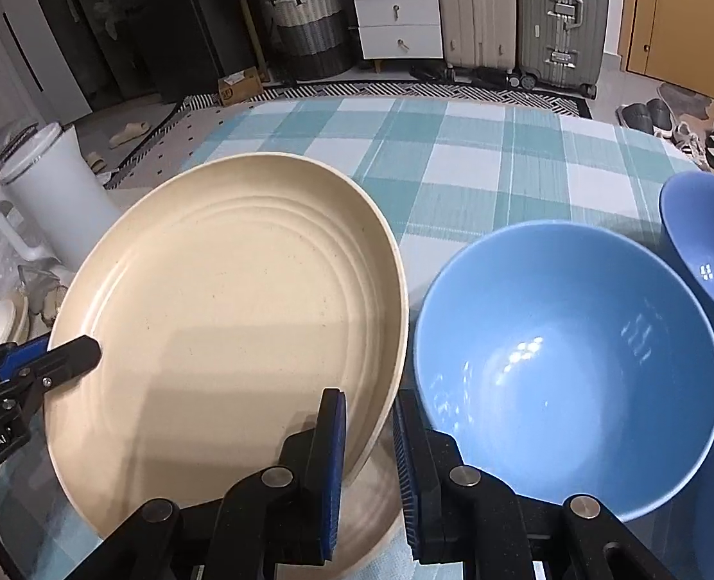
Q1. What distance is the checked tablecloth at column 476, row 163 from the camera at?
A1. 0.380 metres

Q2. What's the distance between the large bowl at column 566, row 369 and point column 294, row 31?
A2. 1.746 metres

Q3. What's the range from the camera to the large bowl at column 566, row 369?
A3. 0.221 metres

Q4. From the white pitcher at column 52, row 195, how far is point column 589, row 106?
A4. 1.670 metres

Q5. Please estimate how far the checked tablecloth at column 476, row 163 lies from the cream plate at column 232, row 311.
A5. 0.309 metres

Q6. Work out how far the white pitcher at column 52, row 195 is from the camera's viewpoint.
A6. 0.449 metres

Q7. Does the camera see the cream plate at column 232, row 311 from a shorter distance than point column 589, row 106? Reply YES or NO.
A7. YES

